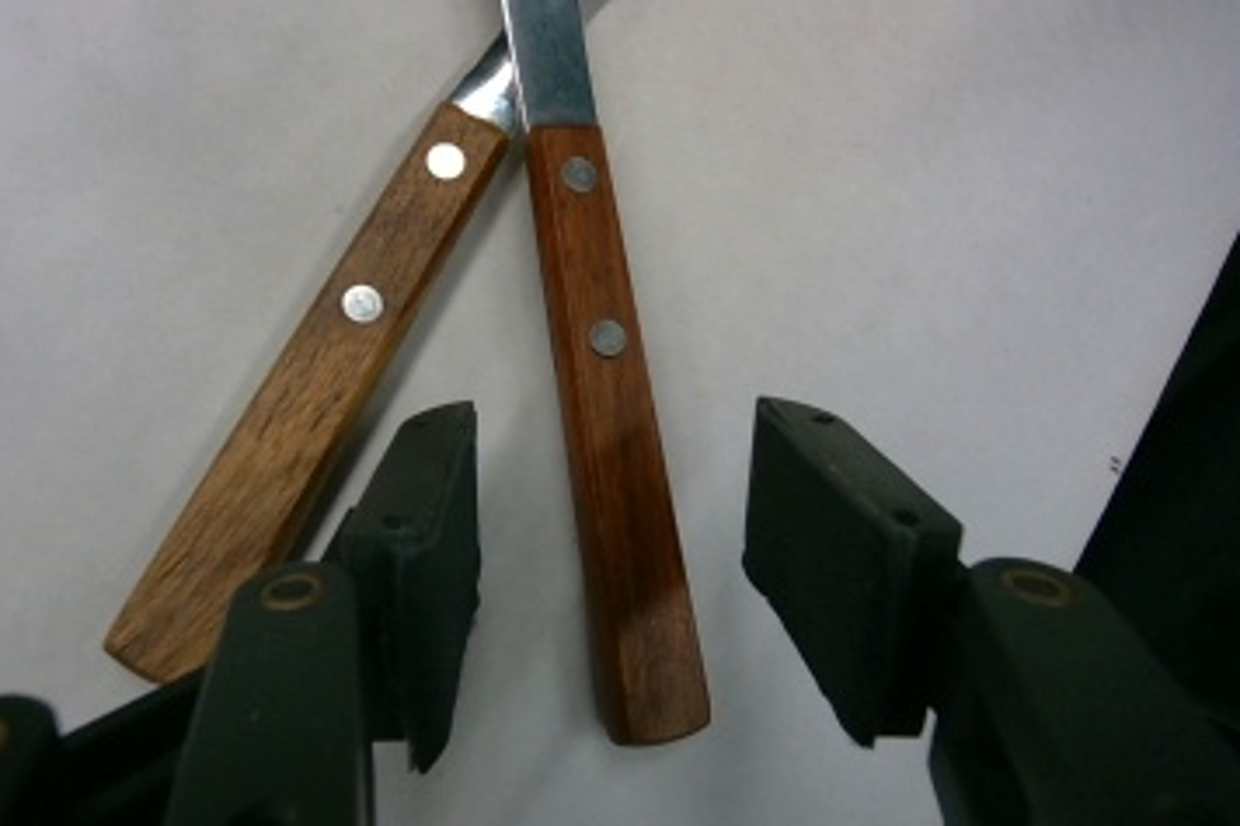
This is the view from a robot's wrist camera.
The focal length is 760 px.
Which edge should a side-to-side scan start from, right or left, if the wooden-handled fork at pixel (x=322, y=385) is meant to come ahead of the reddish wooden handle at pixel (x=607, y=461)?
left
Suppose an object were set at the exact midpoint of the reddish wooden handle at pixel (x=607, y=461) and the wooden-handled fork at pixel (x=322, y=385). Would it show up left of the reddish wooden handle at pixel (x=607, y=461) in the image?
yes
